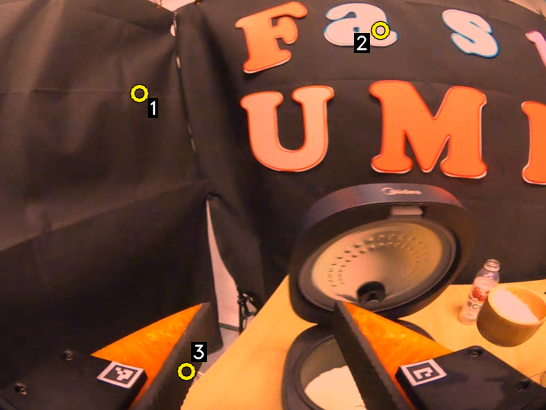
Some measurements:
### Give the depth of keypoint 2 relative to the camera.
55.0 centimetres

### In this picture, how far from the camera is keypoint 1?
67.2 centimetres

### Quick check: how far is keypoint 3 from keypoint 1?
86.8 centimetres

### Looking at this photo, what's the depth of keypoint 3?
8.7 centimetres

